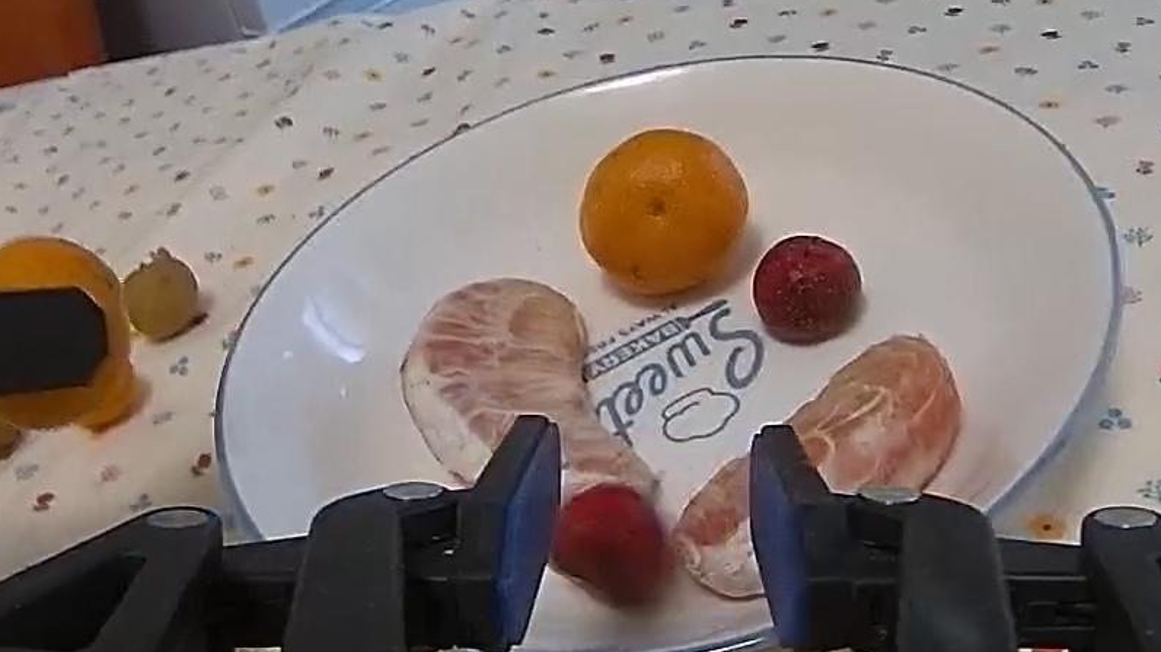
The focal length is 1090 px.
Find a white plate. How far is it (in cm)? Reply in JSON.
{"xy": [979, 232], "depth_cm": 25.2}
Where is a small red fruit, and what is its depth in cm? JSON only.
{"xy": [809, 284], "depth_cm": 25.1}
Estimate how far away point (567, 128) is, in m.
0.322
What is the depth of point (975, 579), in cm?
8.0
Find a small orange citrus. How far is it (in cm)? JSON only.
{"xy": [663, 205], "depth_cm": 26.6}
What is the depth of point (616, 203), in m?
0.271
